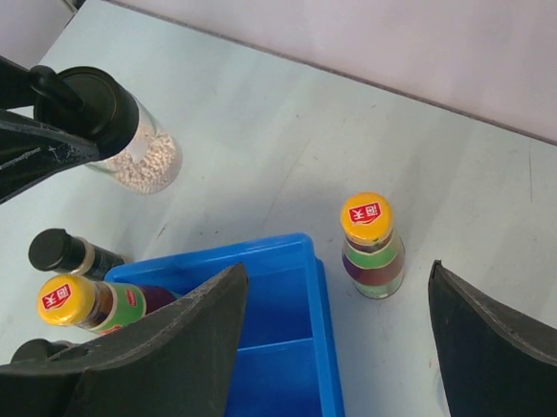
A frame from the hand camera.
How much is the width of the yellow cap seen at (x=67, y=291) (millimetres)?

34mm or so.

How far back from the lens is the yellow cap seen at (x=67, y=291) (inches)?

It's about 10.2in away.

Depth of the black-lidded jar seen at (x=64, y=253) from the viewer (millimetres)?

It's 371mm away.

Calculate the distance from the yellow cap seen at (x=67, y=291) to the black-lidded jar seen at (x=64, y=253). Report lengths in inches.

approx 5.4in

